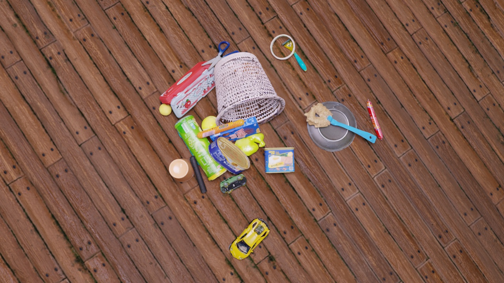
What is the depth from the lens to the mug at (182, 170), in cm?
114.2
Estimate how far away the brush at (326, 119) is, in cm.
121.8
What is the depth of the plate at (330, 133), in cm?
125.5
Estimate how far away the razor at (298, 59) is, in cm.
127.0
